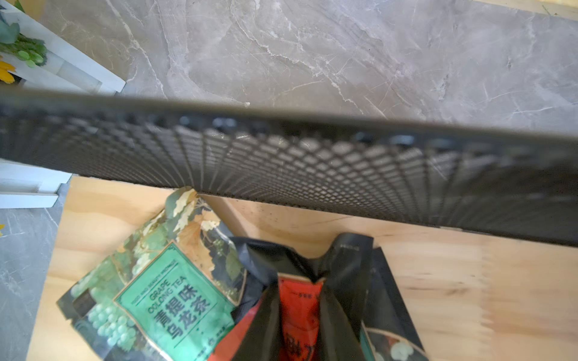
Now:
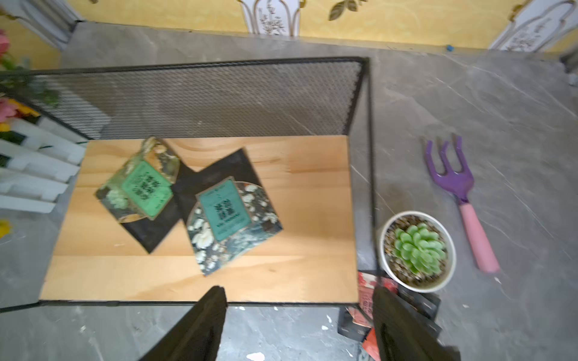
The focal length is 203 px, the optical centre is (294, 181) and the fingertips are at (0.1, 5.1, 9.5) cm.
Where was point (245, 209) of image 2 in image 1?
out of view
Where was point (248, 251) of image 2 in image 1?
out of view
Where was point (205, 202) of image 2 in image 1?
out of view
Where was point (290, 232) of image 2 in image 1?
out of view
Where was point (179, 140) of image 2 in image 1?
[244, 202]
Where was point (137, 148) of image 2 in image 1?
[158, 205]
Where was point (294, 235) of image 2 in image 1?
out of view
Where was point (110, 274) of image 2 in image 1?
out of view
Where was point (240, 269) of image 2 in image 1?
out of view
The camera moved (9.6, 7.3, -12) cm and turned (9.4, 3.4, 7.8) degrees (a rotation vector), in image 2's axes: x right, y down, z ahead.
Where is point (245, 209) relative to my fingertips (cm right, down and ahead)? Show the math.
Same point in image 1: out of view, so can't triangulate
Depth: about 19.5 cm
Right of the camera: about -4.8 cm
Down from the camera: about 2.5 cm
Offset = (right, down, depth) - fingertips = (-4.8, 2.5, 19.5) - (0.1, 5.1, 9.5) = (-4.9, -2.6, 10.0) cm
Between the fingers? no
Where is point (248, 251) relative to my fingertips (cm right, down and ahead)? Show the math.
Same point in image 1: out of view, so can't triangulate
Depth: about 18.7 cm
Right of the camera: about -4.3 cm
Down from the camera: about 6.0 cm
Offset = (right, down, depth) - fingertips = (-4.3, 6.0, 18.7) - (0.1, 5.1, 9.5) = (-4.4, 0.9, 9.2) cm
Between the fingers? no
